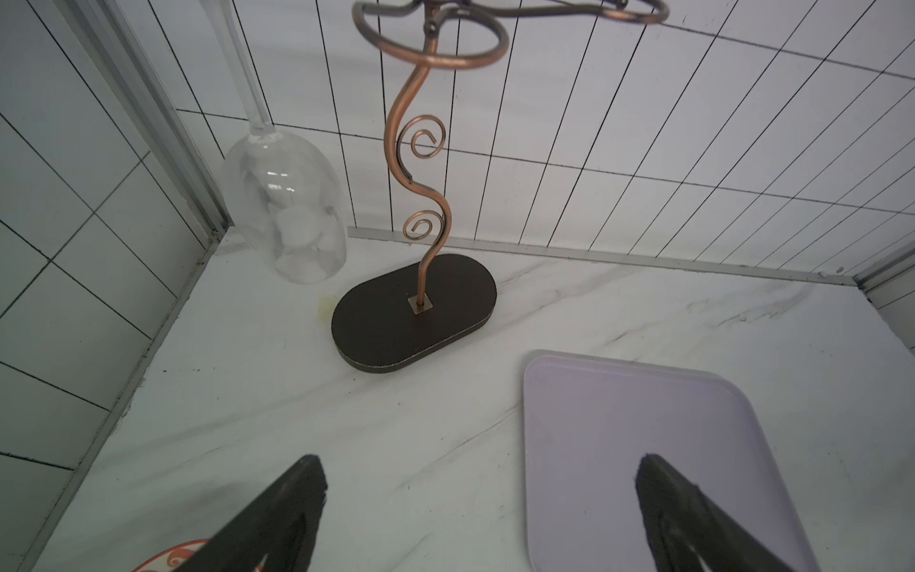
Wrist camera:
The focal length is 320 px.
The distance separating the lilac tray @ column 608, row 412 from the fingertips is 34.4 cm.
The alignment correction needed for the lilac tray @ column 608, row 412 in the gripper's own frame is 16.1 cm to the right and 21.1 cm down.
